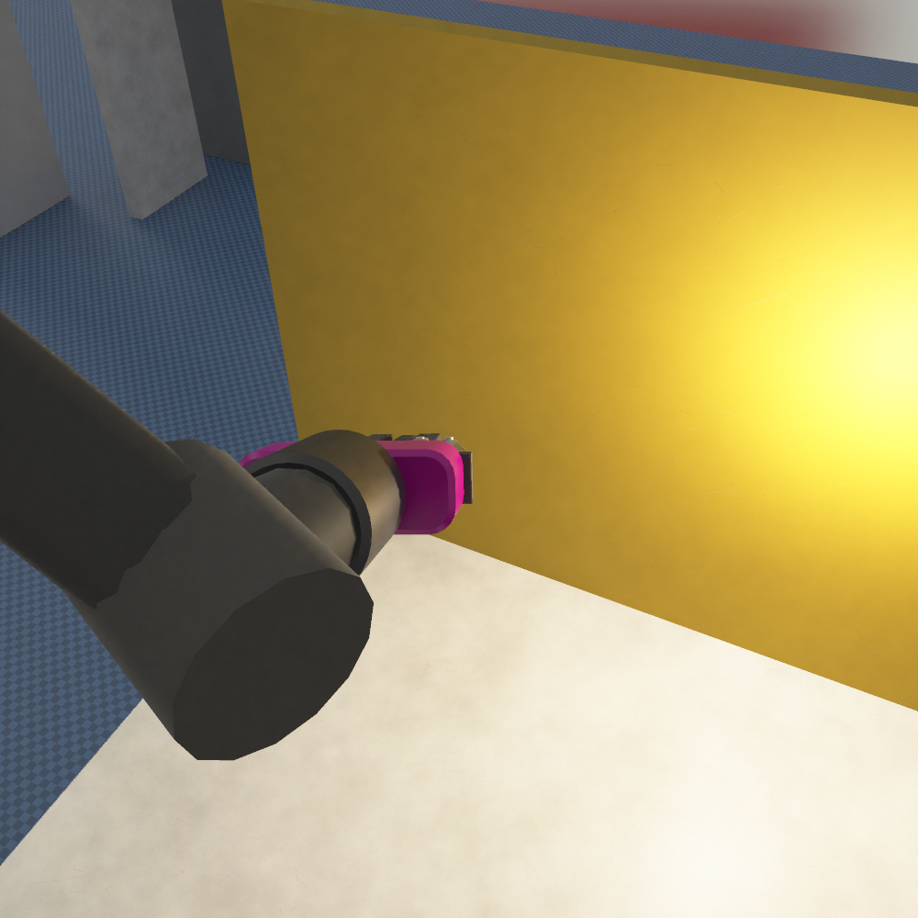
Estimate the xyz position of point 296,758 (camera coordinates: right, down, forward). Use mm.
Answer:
(-134, 246, 774)

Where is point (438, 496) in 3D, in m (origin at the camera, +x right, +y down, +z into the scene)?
(-0.008, 0.015, 0.381)

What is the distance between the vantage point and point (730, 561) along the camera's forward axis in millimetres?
787

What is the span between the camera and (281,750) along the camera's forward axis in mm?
779

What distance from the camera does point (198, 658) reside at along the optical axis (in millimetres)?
208

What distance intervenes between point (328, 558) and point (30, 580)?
1.87 meters

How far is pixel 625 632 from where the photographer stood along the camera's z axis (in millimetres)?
862

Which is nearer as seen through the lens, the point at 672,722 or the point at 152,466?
the point at 152,466

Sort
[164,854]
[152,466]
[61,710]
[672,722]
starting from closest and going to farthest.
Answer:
1. [152,466]
2. [164,854]
3. [672,722]
4. [61,710]

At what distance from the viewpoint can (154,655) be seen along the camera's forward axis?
214 millimetres

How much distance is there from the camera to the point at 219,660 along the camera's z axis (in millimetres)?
213

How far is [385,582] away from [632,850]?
0.33 metres

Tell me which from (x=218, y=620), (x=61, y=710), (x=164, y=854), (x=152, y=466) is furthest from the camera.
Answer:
(x=61, y=710)

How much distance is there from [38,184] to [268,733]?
3.15 m

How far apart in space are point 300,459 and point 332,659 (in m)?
0.09

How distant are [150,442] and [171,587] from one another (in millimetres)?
42

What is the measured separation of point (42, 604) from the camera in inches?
72.73

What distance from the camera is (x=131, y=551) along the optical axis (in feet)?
0.73

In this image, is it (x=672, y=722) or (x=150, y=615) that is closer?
(x=150, y=615)

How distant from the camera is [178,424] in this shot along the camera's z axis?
224.0 centimetres

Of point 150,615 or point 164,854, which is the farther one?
point 164,854

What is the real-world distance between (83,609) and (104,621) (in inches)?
0.55

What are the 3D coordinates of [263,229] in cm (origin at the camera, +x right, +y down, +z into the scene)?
(-16.5, -19.3, 79.1)
